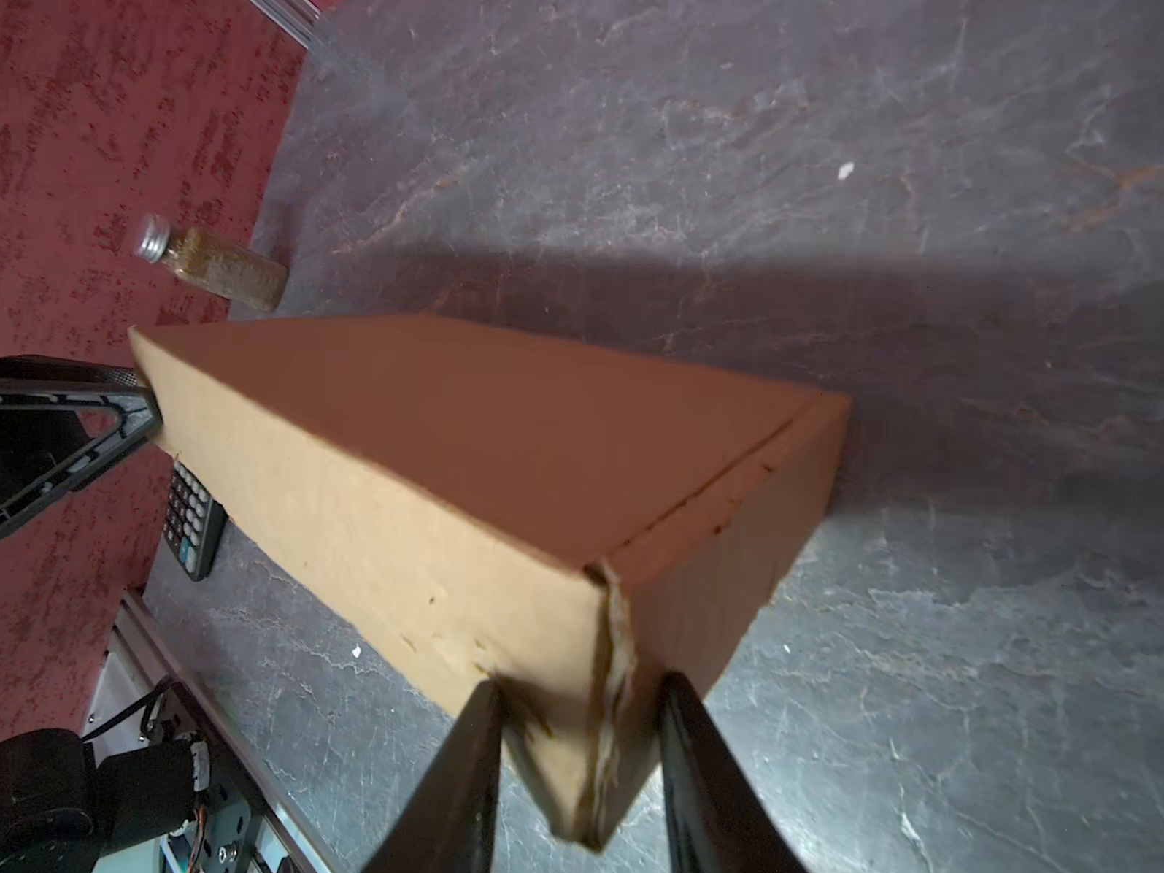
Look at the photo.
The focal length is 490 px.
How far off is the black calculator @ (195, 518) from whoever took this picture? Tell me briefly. 19 inches, roughly.
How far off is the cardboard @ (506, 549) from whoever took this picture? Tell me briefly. 3 inches, roughly.
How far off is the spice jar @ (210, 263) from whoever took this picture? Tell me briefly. 19 inches, roughly.
